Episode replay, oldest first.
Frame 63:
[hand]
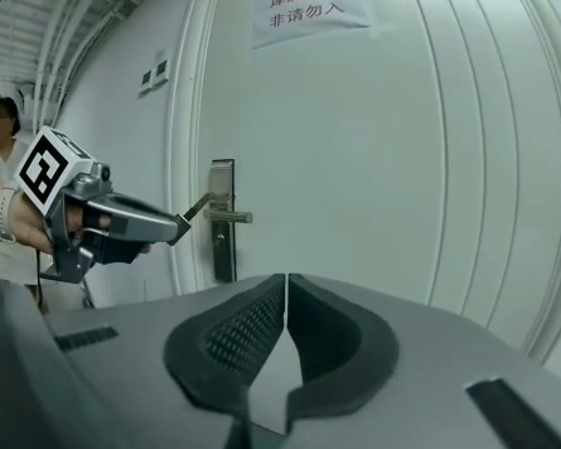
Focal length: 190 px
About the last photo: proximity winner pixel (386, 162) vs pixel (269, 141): pixel (386, 162)
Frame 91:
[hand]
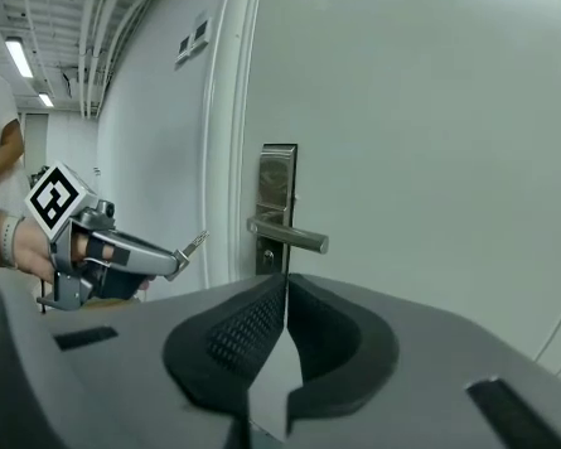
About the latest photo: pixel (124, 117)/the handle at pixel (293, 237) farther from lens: pixel (124, 117)
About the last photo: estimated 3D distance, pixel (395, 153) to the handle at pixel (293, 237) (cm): 17.2
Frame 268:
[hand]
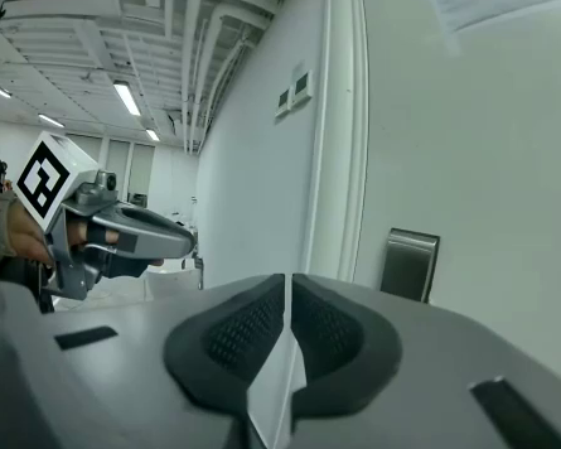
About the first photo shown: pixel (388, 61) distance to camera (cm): 25.5
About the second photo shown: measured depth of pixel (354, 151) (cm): 23.2
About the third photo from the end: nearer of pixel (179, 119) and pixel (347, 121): pixel (347, 121)
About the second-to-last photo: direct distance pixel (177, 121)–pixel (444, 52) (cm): 67.0
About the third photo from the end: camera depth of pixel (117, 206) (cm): 17.3
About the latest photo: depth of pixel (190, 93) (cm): 200.0
